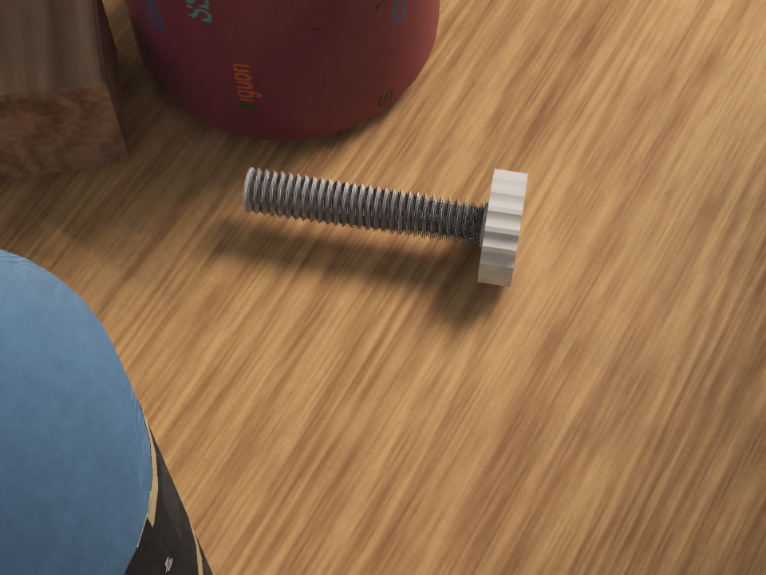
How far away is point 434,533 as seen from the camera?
0.325 metres

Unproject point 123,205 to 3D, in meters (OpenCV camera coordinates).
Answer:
(-0.069, -0.022, 0.365)

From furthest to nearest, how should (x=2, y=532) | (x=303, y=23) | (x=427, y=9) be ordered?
(x=427, y=9) → (x=303, y=23) → (x=2, y=532)

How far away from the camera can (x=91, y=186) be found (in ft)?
1.207

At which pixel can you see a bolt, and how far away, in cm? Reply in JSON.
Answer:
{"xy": [401, 212], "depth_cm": 34.4}

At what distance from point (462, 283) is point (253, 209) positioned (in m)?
0.057

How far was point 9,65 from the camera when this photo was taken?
1.116 ft

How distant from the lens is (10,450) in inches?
6.71

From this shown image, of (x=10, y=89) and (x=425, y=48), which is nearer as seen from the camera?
(x=10, y=89)

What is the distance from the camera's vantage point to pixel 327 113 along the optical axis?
359 millimetres

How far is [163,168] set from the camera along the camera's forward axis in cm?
37.0

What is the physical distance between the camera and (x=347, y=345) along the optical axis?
1.137 ft

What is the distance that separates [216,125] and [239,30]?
4.6 cm

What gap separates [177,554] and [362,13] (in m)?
0.149

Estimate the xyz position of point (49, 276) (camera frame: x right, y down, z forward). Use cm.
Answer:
(-4.8, -0.2, 19.9)

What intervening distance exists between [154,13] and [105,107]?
2.8 cm

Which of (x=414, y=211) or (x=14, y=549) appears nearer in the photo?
(x=14, y=549)

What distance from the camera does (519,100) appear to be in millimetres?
380
